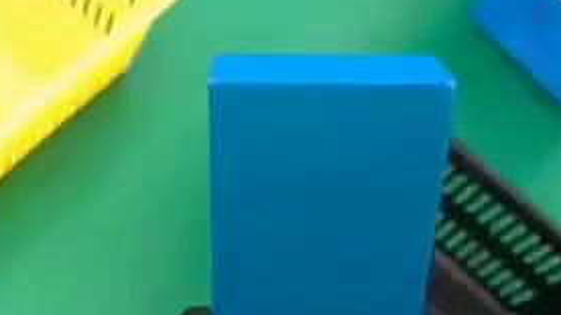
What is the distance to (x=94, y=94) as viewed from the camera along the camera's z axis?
0.294 metres

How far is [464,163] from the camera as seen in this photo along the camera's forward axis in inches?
11.29

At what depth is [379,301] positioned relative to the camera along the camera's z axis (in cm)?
9.2

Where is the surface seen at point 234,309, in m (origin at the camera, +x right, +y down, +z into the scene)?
(-0.007, 0.022, 0.093)

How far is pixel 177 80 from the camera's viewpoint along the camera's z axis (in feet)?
1.040

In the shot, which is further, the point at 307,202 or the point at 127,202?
the point at 127,202

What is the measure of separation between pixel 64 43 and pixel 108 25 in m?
0.022

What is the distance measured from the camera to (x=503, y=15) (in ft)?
1.241

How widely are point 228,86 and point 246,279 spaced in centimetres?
2.8

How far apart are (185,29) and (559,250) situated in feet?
0.659

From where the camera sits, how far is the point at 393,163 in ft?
0.277

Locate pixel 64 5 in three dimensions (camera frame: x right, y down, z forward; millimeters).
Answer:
(-100, -70, 308)

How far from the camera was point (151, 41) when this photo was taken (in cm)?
32.2

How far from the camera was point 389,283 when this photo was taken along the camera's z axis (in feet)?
0.299

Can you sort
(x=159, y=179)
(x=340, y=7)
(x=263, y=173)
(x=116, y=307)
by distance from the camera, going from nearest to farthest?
(x=263, y=173)
(x=116, y=307)
(x=159, y=179)
(x=340, y=7)

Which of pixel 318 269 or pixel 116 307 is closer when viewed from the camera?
pixel 318 269

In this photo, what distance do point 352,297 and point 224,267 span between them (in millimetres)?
19

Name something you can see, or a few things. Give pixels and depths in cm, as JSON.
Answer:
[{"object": "flat blue bar", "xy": [324, 248], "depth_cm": 9.0}]
